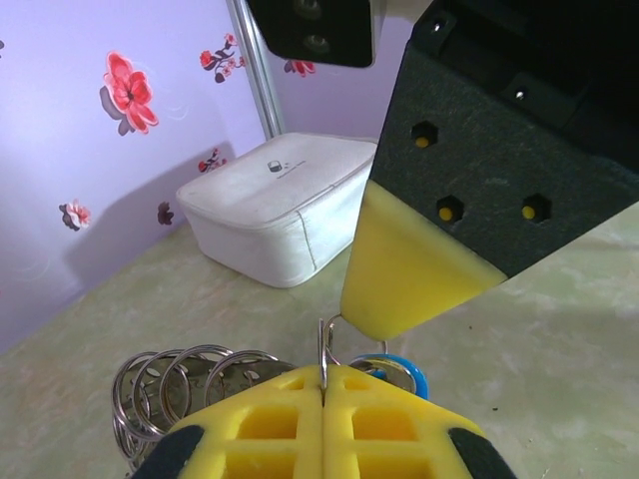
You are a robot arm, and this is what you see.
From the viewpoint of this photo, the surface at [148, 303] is 50.9 cm away.
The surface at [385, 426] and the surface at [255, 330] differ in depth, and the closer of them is the surface at [385, 426].
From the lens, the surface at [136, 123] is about 61.9 cm away.
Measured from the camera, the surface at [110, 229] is 60.8 cm away.
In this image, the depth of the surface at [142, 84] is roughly 61.8 cm.
